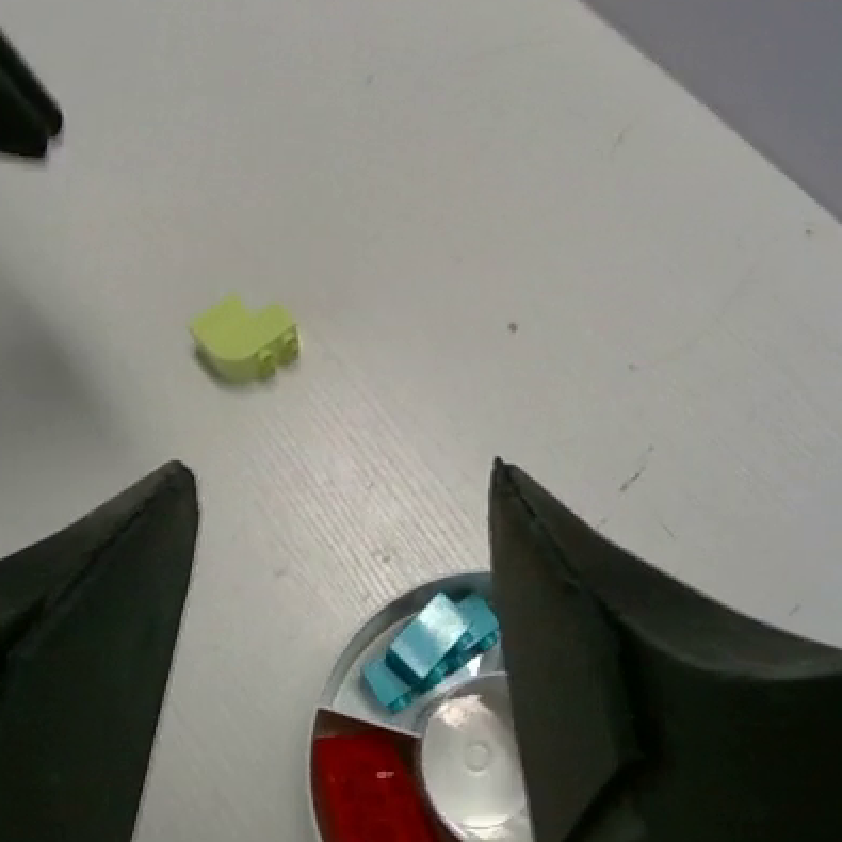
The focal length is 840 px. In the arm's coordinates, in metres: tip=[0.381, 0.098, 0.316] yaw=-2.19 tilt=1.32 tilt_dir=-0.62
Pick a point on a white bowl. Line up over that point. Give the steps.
White bowl: pixel (470, 751)
Going straight down, the gripper lands at: (345, 649)
Offset right in the picture: about 0.047 m
Offset up in the picture: about -0.039 m
Picture right, in the arm's axes = (cos(yaw), sin(yaw)) = (cos(-2.19), sin(-2.19)) = (-0.580, -0.814)
Picture up, in the arm's axes = (-sin(yaw), cos(yaw)) = (0.814, -0.580)
Move = offset right * picture right + offset up * picture up = 0.047 * (-0.580, -0.814) + (-0.039) * (0.814, -0.580) = (-0.059, -0.016) m
Target = tip + move = (0.381, 0.098) + (-0.059, -0.016) = (0.322, 0.082) m
Distance to move = sqrt((-0.059)^2 + (-0.016)^2) = 0.061 m
Lined up already (within 0.02 m)? 0.061 >= 0.02, so no
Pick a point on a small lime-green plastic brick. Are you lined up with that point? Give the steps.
Small lime-green plastic brick: pixel (246, 344)
Going straight down, the gripper lands at: (345, 649)
Offset right in the picture: about -0.059 m
Offset up in the picture: about 0.168 m
Picture right, in the arm's axes = (cos(yaw), sin(yaw)) = (cos(-2.19), sin(-2.19)) = (-0.580, -0.814)
Picture up, in the arm's axes = (-sin(yaw), cos(yaw)) = (0.814, -0.580)
Move = offset right * picture right + offset up * picture up = -0.059 * (-0.580, -0.814) + 0.168 * (0.814, -0.580) = (0.171, -0.049) m
Target = tip + move = (0.381, 0.098) + (0.171, -0.049) = (0.552, 0.049) m
Distance to move = sqrt(0.171^2 + (-0.049)^2) = 0.178 m
Lined up (within 0.02 m)? 0.178 >= 0.02, so no
